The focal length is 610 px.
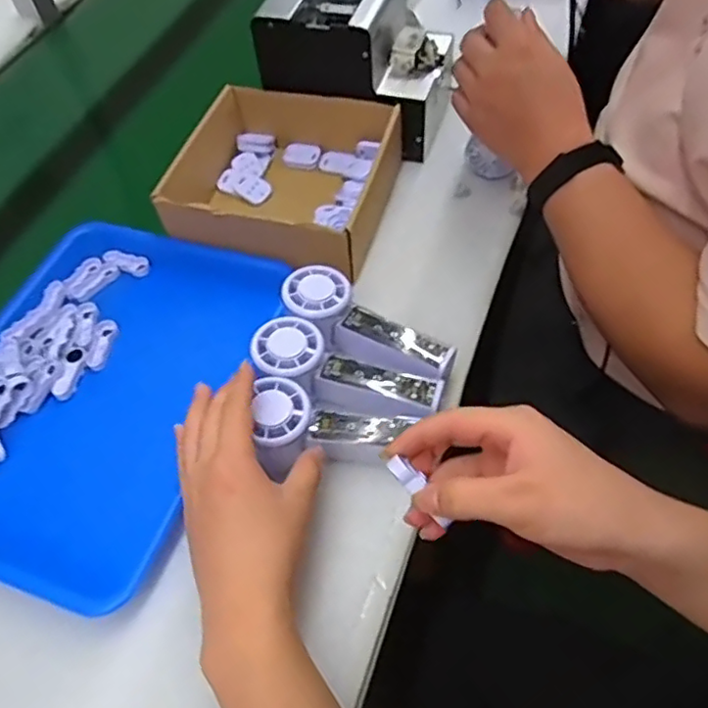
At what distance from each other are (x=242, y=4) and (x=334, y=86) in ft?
1.679

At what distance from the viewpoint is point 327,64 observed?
0.632m

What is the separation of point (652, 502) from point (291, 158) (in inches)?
21.24

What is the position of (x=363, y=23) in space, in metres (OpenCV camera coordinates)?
(0.009, -0.316, 0.599)

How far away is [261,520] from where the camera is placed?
14.28 inches

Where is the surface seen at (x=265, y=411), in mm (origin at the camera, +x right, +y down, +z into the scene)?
(-65, 43, 444)

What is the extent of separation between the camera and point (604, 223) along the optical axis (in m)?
0.472

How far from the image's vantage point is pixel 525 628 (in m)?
0.563

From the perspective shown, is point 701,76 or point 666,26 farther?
point 666,26

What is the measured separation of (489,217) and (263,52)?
289 millimetres

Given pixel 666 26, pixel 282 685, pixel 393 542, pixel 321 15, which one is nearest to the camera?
pixel 282 685

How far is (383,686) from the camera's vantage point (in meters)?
0.554

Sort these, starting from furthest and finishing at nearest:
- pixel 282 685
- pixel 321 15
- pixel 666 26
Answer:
pixel 321 15 → pixel 666 26 → pixel 282 685

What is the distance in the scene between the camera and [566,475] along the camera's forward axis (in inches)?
12.85

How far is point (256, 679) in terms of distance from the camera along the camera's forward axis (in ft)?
1.033

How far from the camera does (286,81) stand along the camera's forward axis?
660 millimetres

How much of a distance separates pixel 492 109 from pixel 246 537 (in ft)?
1.309

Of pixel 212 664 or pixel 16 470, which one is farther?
pixel 16 470

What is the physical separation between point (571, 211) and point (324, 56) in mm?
309

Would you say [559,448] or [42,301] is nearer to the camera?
[559,448]

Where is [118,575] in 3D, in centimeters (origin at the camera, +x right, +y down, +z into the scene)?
(-16.9, 15.8, 42.3)

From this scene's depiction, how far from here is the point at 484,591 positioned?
1.908 feet

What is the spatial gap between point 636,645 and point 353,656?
0.290 metres
